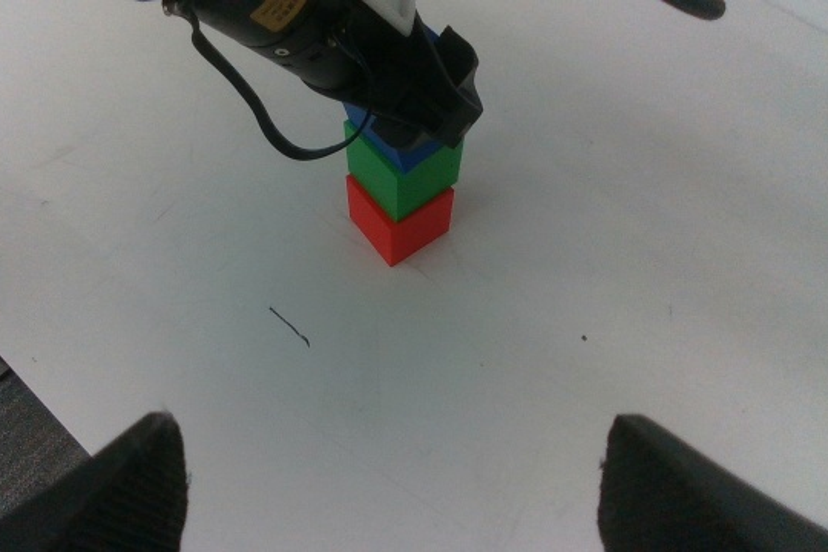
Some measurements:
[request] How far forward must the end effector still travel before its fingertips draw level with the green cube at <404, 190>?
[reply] About 11.2 inches, forward only.
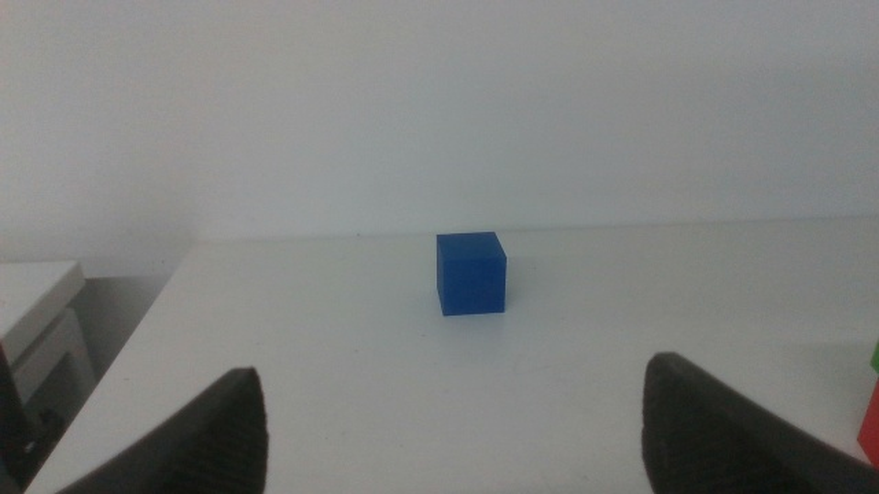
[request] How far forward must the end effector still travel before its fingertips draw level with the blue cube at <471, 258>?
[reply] About 13.6 inches, forward only.
